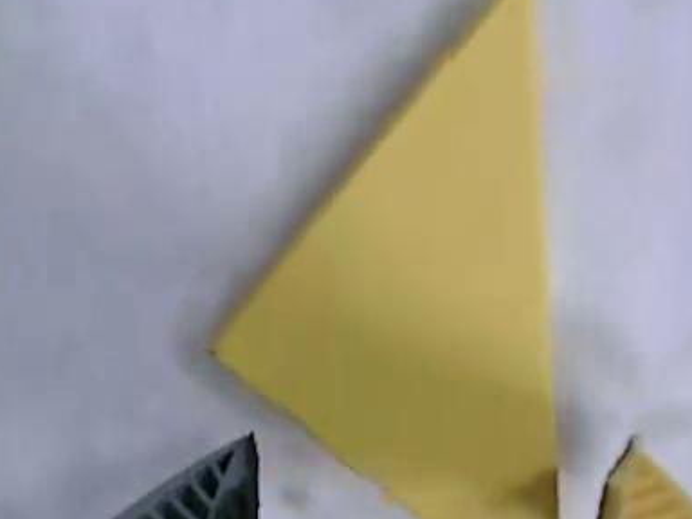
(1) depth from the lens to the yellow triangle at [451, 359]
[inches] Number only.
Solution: 4.7
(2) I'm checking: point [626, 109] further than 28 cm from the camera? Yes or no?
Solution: No
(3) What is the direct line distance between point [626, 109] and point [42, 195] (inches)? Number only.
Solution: 3.5
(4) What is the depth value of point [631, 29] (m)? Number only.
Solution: 0.121
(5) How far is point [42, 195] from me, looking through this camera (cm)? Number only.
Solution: 12.4
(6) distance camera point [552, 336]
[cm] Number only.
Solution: 12.6
